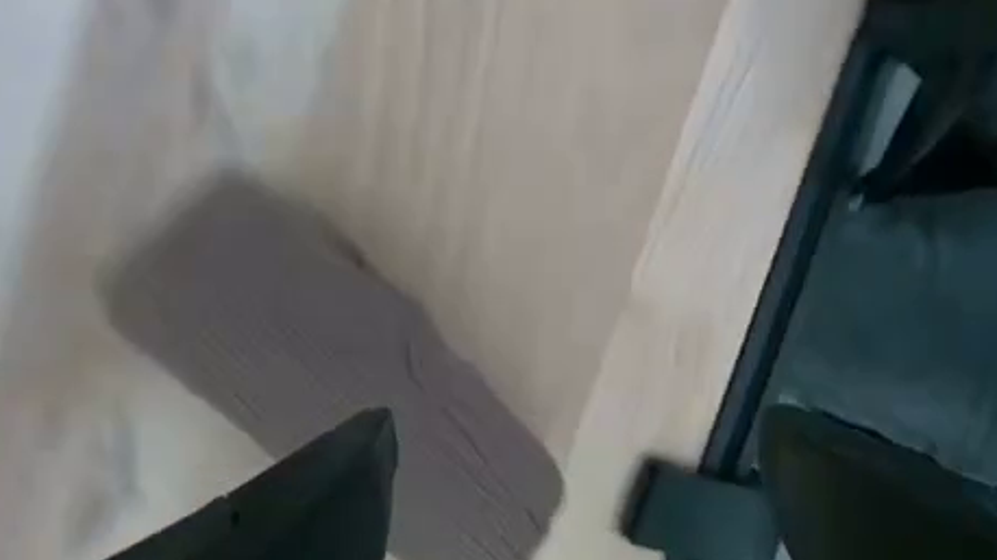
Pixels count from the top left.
Distance from the fingertips to the brown ribbed fabric roll: 8.7 cm.
